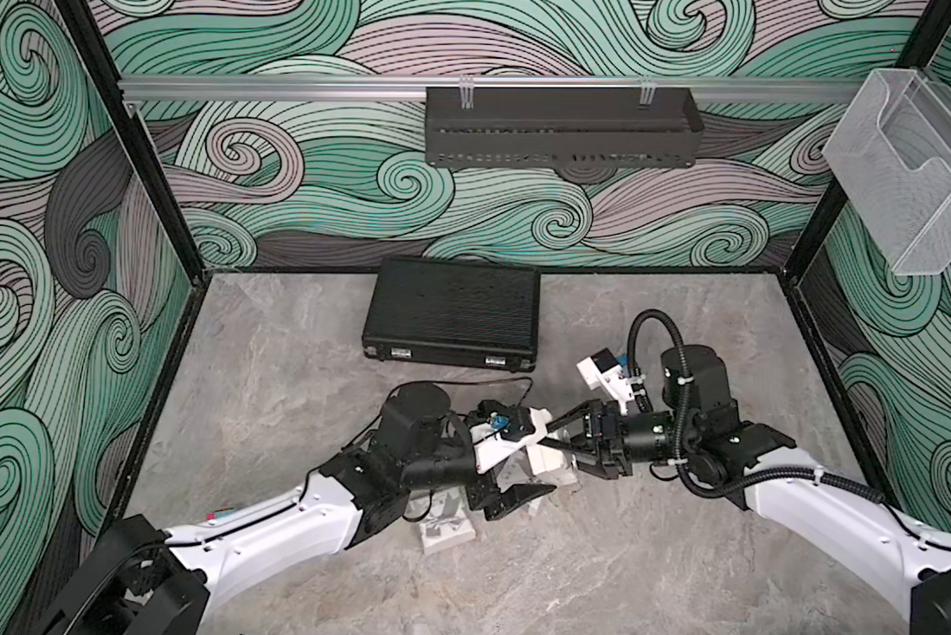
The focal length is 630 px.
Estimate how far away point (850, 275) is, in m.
1.109
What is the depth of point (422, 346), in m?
1.055
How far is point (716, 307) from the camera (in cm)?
117.9
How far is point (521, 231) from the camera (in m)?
1.218
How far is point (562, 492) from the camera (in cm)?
94.0
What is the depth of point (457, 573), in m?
0.865
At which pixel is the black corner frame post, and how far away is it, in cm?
(190, 264), 123.7 cm
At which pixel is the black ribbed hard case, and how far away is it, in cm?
(504, 300), 115.0 cm
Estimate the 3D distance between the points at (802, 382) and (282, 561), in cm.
91.4
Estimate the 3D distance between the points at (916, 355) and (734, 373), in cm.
26.0
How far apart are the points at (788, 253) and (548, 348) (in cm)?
54.8
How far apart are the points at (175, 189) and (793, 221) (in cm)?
115.1
